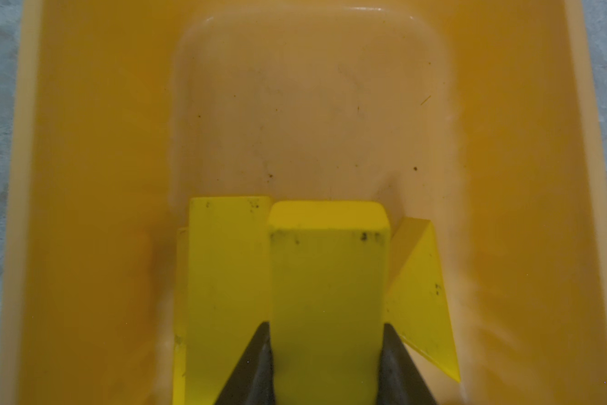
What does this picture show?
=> A gripper is holding a yellow block over an orange-yellow plastic container that has other yellow blocks in it.
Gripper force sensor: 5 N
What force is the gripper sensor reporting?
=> 5 N
gripper-frame offset to the tub at (60, 111)?
=> I'd say 0.077 m to the left, 0.060 m up and 0.022 m forward.
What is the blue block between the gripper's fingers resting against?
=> The block between the fingers is yellow, not blue.
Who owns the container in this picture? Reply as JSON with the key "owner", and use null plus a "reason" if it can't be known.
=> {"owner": null, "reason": "The photo doesn't show who owns the container."}
